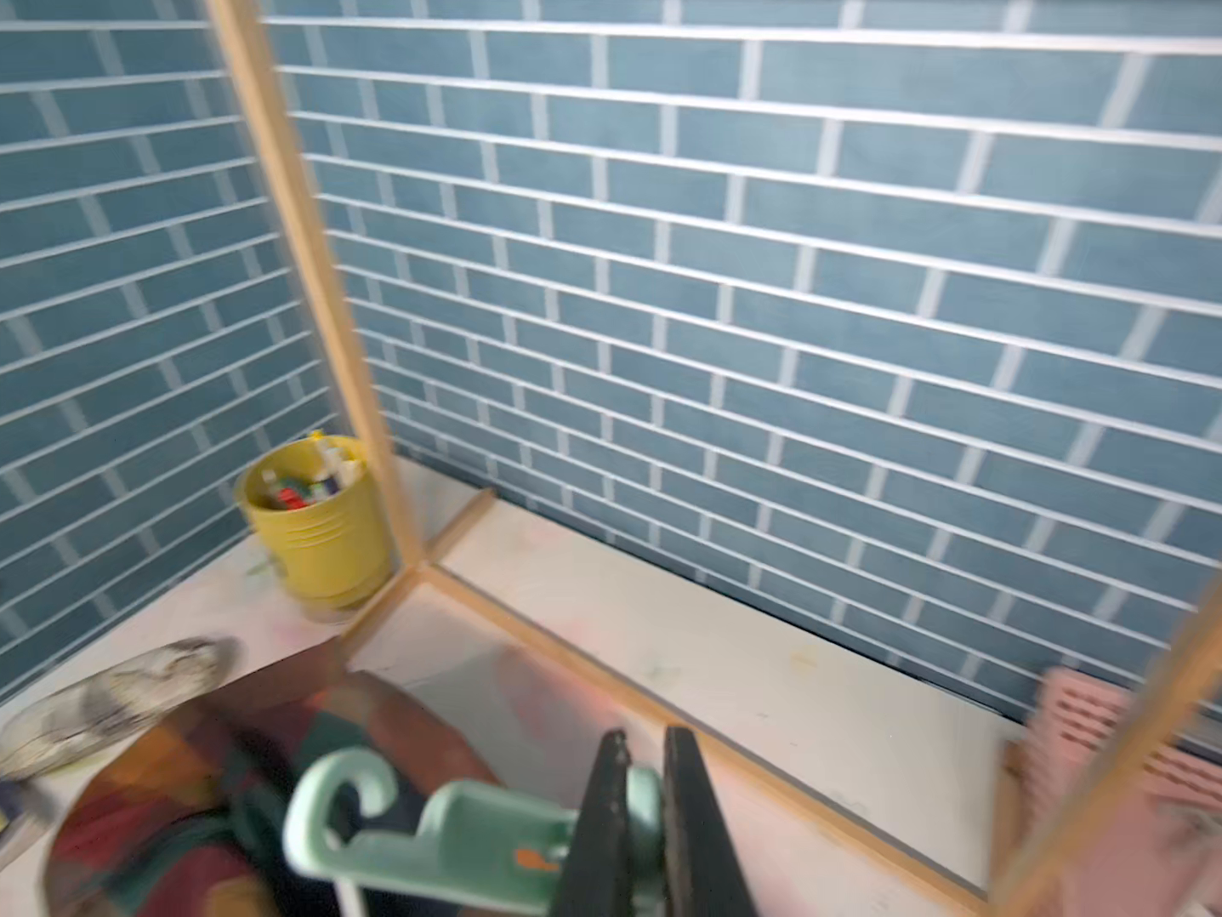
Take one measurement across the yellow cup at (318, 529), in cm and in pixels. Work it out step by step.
True span ≈ 17.5 cm
Opposite edges: (289, 443), (345, 609)
Span in pixels = √((345 − 289)² + (609 − 443)²) = 175 px
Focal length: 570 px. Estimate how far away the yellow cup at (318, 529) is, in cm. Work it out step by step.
Distance from the camera = focal length × true span / span in pixels = 570 × 17.5 / 175 = 57.0 cm
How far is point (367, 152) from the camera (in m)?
0.616
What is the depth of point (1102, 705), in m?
0.469
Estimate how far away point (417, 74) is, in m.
0.540
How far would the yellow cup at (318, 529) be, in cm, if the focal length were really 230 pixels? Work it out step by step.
Distance from the camera = focal length × true span / span in pixels = 230 × 17.5 / 175 = 23.0 cm
